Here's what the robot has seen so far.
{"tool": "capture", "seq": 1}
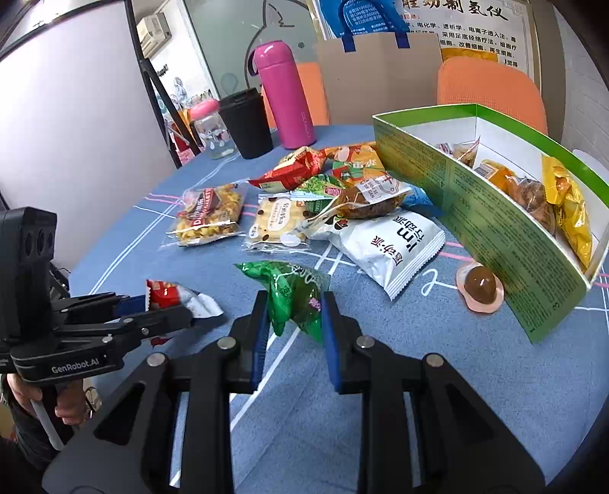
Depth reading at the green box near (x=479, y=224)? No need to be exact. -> 0.13 m
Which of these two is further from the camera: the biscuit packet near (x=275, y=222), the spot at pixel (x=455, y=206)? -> The biscuit packet near (x=275, y=222)
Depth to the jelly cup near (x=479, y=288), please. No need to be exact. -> 0.12 m
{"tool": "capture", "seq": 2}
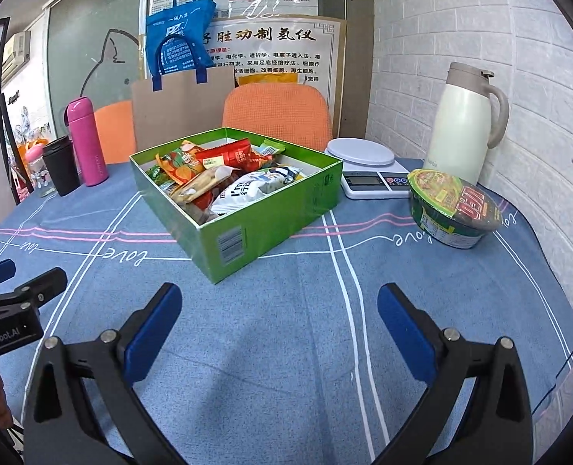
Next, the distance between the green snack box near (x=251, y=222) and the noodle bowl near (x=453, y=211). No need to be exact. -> 0.24 m
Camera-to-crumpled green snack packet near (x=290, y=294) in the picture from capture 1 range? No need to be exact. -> 0.11 m
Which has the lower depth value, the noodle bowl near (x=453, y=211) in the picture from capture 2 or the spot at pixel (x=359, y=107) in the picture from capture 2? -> The noodle bowl near (x=453, y=211) in the picture from capture 2
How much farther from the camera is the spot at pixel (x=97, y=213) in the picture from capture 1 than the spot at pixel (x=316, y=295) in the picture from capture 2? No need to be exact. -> 0.31 m
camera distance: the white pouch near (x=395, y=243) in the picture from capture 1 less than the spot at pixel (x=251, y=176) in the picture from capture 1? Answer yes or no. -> Yes
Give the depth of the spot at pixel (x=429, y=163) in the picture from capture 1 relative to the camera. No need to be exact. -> 0.17 m
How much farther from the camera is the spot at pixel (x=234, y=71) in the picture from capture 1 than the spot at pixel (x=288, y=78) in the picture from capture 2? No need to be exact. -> 0.24 m
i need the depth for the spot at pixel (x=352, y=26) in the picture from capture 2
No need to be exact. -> 0.70 m
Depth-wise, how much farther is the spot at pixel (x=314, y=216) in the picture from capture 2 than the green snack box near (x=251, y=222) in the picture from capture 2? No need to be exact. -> 0.08 m
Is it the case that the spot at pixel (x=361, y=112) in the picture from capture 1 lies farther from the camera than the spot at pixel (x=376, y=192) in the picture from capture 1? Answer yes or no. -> Yes
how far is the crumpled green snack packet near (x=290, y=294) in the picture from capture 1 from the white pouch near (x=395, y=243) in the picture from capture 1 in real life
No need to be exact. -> 0.09 m
